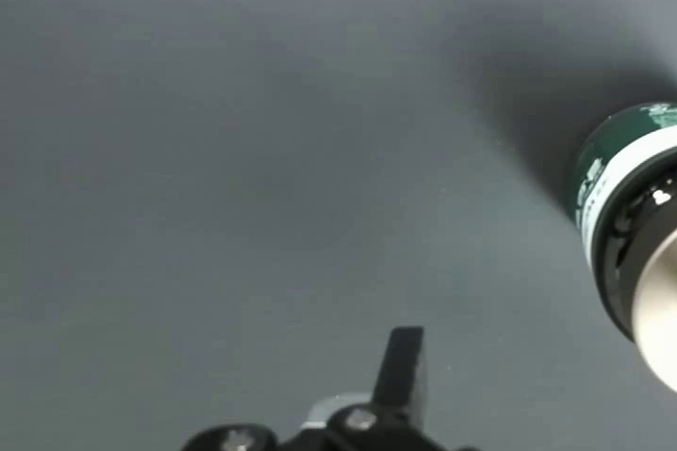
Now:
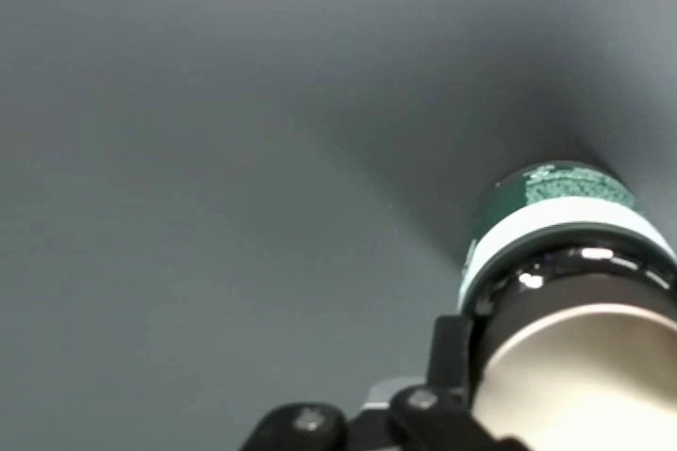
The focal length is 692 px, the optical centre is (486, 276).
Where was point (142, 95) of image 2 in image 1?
[275, 24]
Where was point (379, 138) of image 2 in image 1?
[493, 78]
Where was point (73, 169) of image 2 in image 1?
[200, 93]
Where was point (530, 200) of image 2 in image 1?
[661, 125]
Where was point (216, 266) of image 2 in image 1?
[325, 194]
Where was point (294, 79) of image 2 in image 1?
[420, 17]
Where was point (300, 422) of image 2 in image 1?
on the gripper
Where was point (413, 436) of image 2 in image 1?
on the gripper
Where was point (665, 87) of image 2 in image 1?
out of view
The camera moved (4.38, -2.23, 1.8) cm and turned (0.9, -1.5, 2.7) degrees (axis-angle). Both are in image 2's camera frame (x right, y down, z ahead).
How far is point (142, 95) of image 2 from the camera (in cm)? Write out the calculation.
Match in image 1: (275, 24)
Lens distortion: small
Corrected for the turn = (275, 24) rotated by (-0.9, 1.5, -2.7) degrees = (285, 48)
Disparity in x = 285 - 142 = 143 px
Pixels from centre = 285 - 486 = -201 px
Depth = (focal length * move right - pixels from centre * move ahead) / disparity = (692 * 4.38 - (-201) * 1.8) / 143 = (3030.96 - (-361.8)) / 143 = 3392.76 / 143 = 23.7 cm
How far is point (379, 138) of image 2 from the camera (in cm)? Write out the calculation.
Match in image 1: (493, 78)
Lens distortion: small
Corrected for the turn = (493, 78) rotated by (-0.9, 1.5, -2.7) degrees = (502, 89)
Disparity in x = 502 - 379 = 123 px
Pixels from centre = 502 - 486 = 16 px
Depth = (focal length * move right - pixels from centre * move ahead) / disparity = (692 * 4.38 - 16 * 1.8) / 123 = (3030.96 - 28.8) / 123 = 3002.16 / 123 = 24.4 cm
